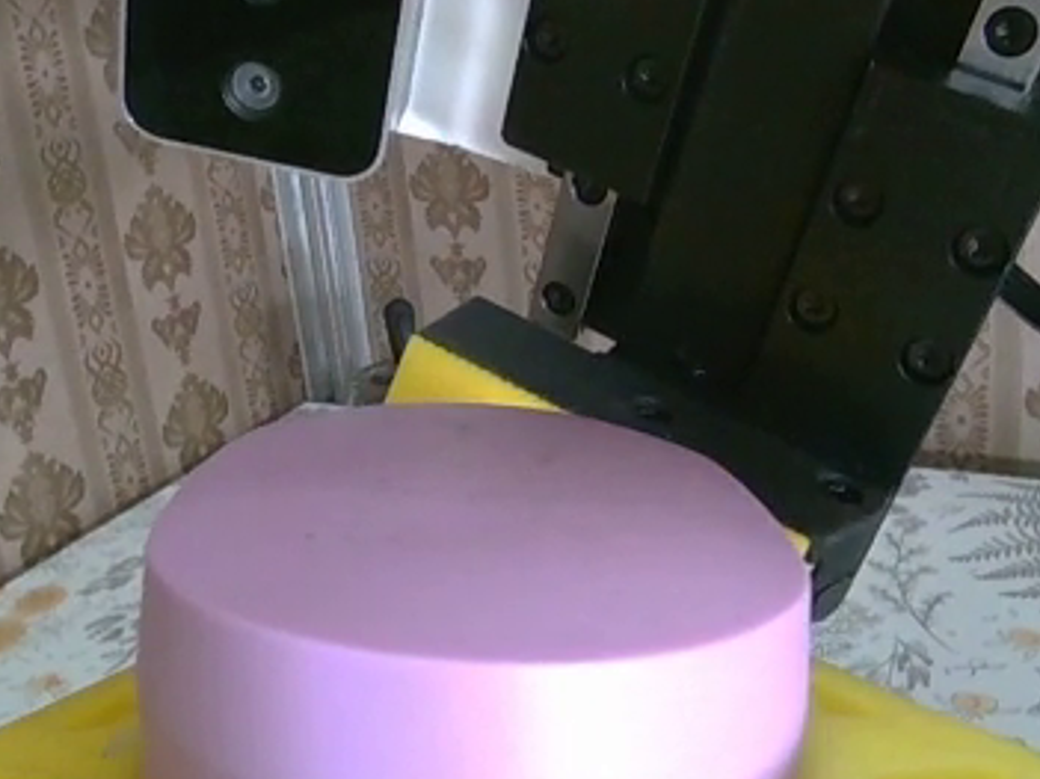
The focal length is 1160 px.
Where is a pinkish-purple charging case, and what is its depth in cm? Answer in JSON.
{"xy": [478, 653], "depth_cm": 5.3}
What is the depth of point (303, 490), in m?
0.07
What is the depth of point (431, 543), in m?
0.07
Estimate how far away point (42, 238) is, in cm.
70.5
